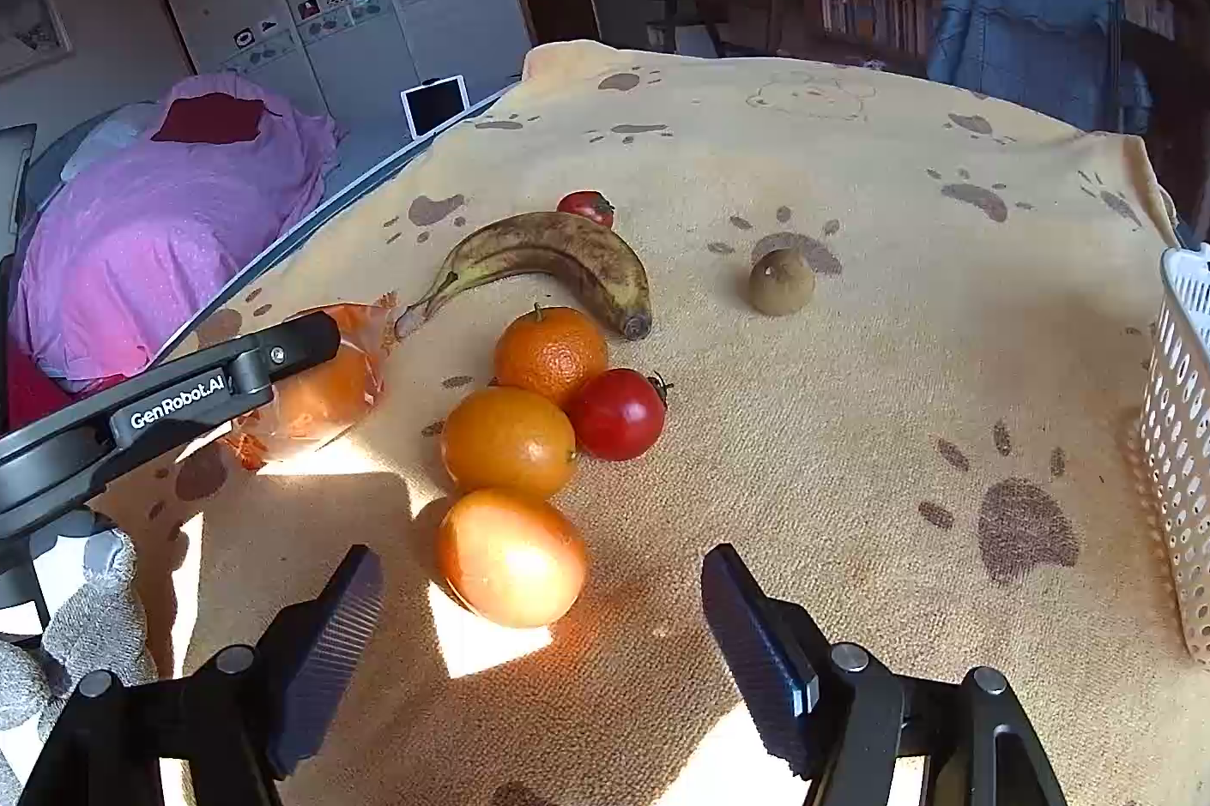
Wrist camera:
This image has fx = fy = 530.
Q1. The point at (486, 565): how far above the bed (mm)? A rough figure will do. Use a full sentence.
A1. The point at (486, 565) is 28 mm above the bed.

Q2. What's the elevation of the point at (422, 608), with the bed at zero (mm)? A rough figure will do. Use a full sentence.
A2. Measured up from the bed, the point at (422, 608) is at 0 mm.

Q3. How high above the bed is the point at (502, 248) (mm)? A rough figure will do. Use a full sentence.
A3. The point at (502, 248) is 19 mm above the bed.

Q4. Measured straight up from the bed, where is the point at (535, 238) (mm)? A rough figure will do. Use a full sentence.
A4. Measured up from the bed, the point at (535, 238) is at 23 mm.

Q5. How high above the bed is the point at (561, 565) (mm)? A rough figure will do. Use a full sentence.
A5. The point at (561, 565) is 23 mm above the bed.

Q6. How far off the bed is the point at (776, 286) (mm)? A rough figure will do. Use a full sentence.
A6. The point at (776, 286) is 18 mm above the bed.

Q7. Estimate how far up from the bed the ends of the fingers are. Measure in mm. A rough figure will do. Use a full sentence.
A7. The tool tip's height over the bed is 25 mm.

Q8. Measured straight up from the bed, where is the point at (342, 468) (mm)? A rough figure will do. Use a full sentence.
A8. Measured up from the bed, the point at (342, 468) is at 0 mm.

